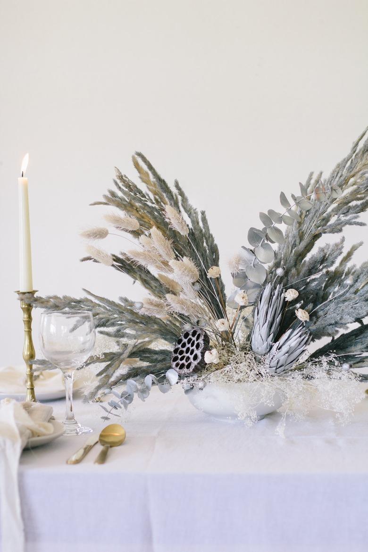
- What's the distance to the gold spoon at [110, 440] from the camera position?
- around 118 centimetres
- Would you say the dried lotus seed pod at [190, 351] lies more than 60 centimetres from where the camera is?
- yes
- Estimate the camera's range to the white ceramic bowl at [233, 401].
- around 125 centimetres
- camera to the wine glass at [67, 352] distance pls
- around 125 centimetres
